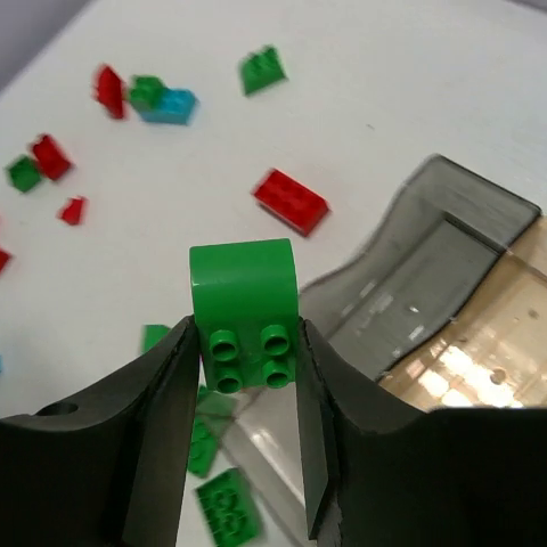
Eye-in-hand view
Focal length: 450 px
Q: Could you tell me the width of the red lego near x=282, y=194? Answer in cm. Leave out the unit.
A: 3.3
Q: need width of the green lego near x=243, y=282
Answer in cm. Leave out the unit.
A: 3.1
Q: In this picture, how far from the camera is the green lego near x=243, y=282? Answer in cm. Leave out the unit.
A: 13.4
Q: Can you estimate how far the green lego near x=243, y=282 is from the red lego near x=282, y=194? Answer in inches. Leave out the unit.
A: 10.3
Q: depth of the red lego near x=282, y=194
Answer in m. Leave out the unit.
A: 0.385
